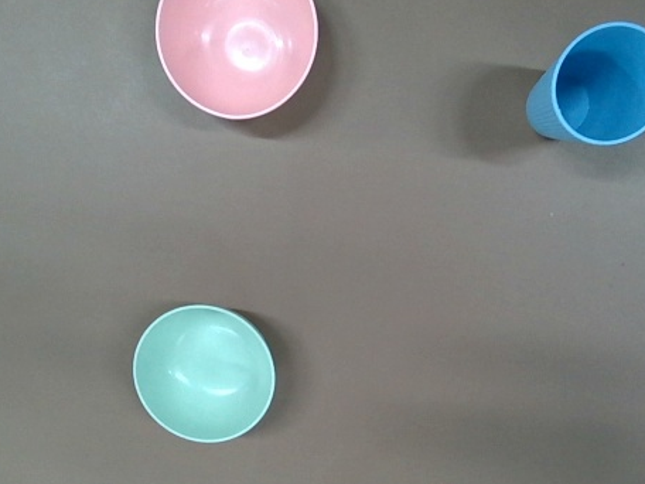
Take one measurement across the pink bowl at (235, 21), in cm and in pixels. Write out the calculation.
Actual span ≈ 13.5 cm
Opposite edges: (157, 40), (317, 40)
Apparent span = 317 - 157 = 160 px
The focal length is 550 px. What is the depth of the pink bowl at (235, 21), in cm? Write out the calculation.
Distance from the camera = focal length × actual span / apparent span = 550 × 13.5 / 160 = 46.4 cm
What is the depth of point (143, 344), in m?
0.525
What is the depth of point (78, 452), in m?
0.596
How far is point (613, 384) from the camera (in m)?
0.536
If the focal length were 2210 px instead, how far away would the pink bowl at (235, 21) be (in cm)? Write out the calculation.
Distance from the camera = focal length × actual span / apparent span = 2210 × 13.5 / 160 = 186.5 cm
